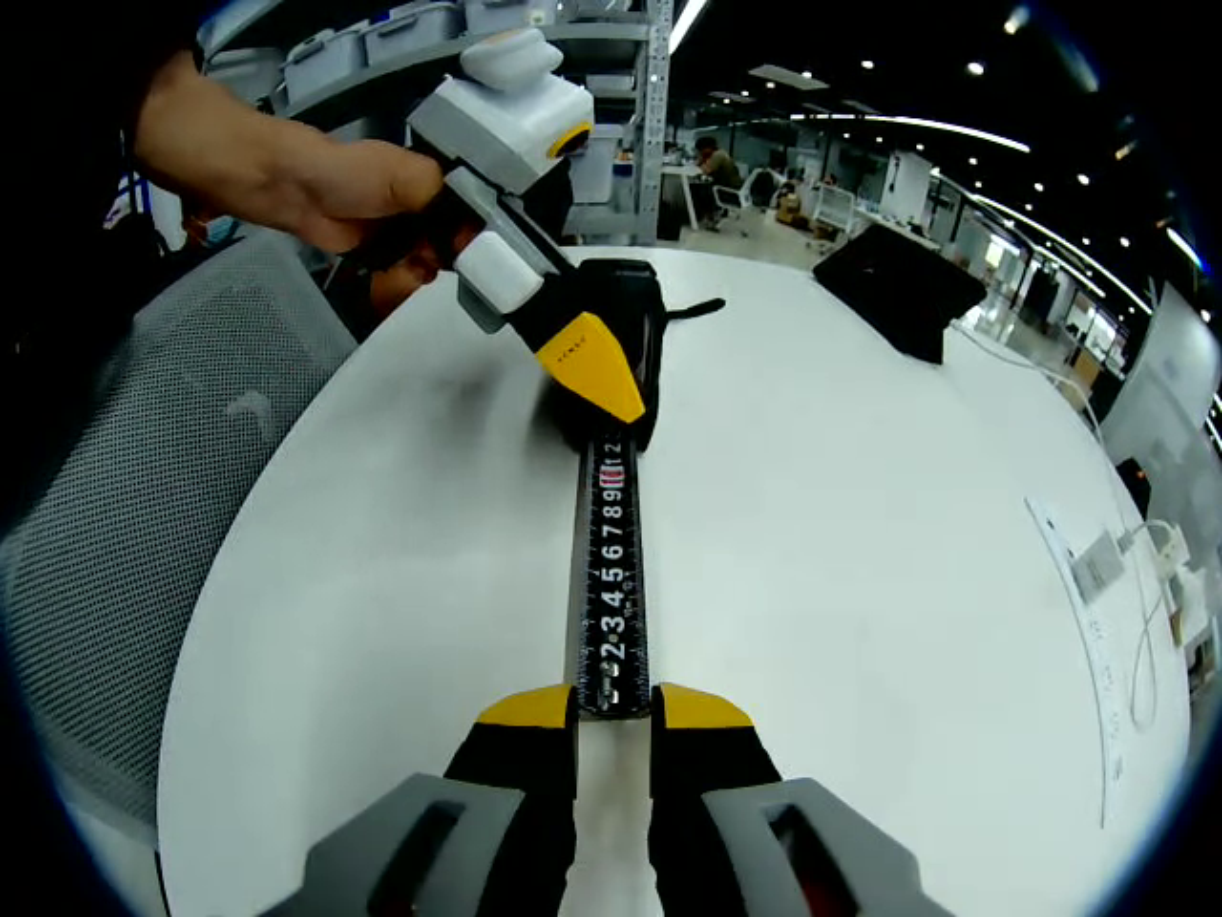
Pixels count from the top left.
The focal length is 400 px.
will need to grip the tape measure at pixel (x=613, y=648), how wide is it -> 23 mm
Checking: how far is the tape measure at pixel (x=613, y=648) from my camera right now? -> 121 mm
